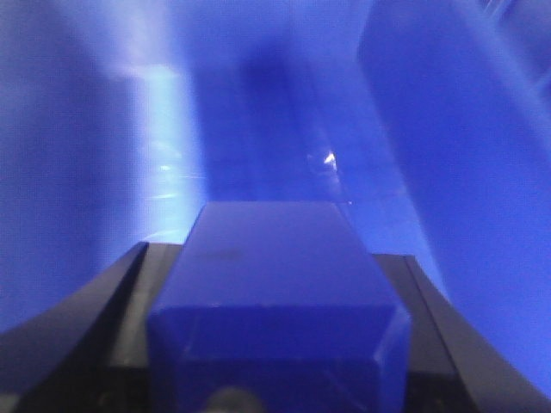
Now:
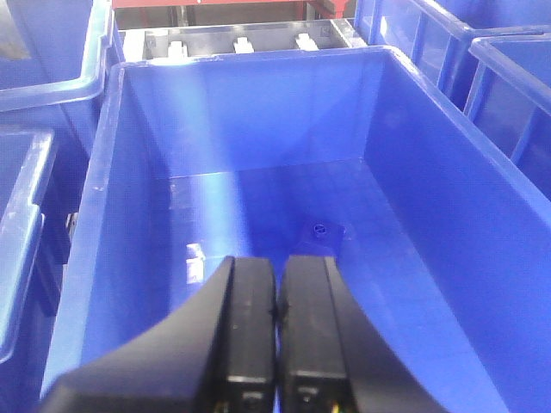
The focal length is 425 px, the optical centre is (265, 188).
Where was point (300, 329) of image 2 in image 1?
moved
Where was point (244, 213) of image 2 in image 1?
[200, 135]
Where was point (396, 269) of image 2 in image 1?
[379, 218]
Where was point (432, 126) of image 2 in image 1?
[458, 47]
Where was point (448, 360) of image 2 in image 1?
hidden
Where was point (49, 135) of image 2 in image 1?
out of view
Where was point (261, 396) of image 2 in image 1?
moved
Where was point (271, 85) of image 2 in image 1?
out of view
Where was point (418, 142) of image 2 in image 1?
[434, 63]
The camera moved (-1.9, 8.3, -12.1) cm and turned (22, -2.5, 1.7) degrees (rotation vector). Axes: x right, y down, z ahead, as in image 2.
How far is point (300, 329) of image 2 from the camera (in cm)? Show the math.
Match in image 1: it moved, so can't triangulate
Depth by eye ≈ 8.6 cm
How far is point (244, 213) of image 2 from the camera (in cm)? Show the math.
Match in image 1: (200, 135)
Lens distortion: small
With the camera's turn undone = (200, 135) rotated by (-22, 2.5, -1.7) degrees = (218, 303)
Disparity in y = 303 − 213 = 90 px
Pixels from centre = 303 − 188 = 115 px
Depth = (focal length × move down − pixels from centre × move ahead) ÷ disparity = (425 × 8.3 − 115 × (-12.1)) ÷ 90 = (3527.5 − (-1391.5)) ÷ 90 = 4919 ÷ 90 = 54.7 cm
